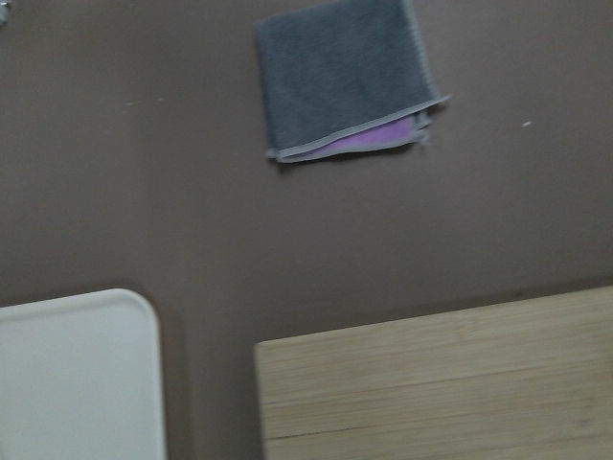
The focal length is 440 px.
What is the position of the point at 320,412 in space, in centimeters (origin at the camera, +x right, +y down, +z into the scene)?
(0.9, 12.5, 30.2)

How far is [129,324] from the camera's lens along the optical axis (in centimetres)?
34.3

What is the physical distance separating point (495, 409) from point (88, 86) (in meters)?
0.410

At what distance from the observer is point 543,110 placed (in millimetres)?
324

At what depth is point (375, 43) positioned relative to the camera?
0.352 m

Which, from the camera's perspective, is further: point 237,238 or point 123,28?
point 123,28

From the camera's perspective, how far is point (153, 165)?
0.365 m

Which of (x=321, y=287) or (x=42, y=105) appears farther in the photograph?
(x=42, y=105)

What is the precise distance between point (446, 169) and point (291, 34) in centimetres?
16.6

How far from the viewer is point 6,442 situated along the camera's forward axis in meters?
0.343

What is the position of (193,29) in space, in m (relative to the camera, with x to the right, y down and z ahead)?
(-0.098, -0.173, 0.383)

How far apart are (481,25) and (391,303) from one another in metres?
0.225

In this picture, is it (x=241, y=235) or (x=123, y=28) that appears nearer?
(x=241, y=235)

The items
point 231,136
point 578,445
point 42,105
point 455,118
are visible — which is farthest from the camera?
point 42,105

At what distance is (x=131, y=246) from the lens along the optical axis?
0.355 metres

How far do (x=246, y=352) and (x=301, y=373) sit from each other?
47 millimetres

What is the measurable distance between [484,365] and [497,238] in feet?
0.292

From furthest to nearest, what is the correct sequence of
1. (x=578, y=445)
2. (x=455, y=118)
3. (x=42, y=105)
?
(x=42, y=105) > (x=455, y=118) > (x=578, y=445)

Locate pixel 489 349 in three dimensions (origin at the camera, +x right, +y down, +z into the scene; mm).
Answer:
(120, 80, 292)

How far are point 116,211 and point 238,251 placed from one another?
0.359 feet

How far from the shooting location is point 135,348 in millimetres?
339

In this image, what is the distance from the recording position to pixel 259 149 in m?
0.356

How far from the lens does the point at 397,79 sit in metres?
0.343
